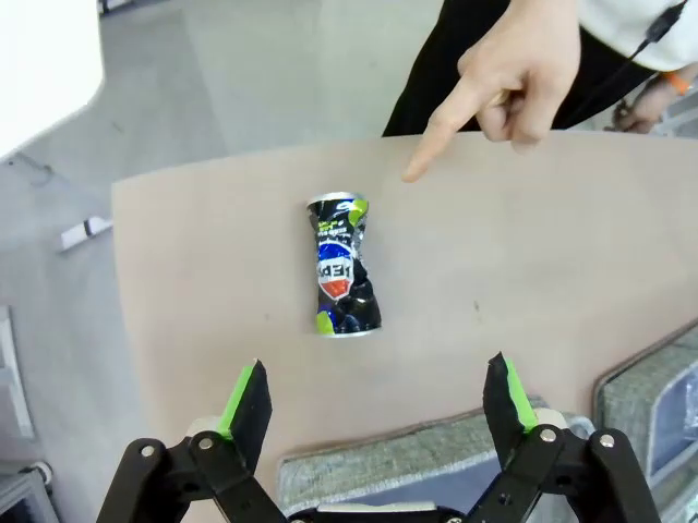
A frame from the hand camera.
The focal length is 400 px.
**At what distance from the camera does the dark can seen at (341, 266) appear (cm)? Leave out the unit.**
29.9

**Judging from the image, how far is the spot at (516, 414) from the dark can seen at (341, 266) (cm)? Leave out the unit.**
20.8

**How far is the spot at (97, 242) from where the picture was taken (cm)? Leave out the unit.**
110.0

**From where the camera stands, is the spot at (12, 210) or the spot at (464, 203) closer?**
spot at (464, 203)

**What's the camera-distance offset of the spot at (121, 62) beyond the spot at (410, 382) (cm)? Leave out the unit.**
81.8

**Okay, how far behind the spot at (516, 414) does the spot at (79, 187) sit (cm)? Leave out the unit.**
100.1

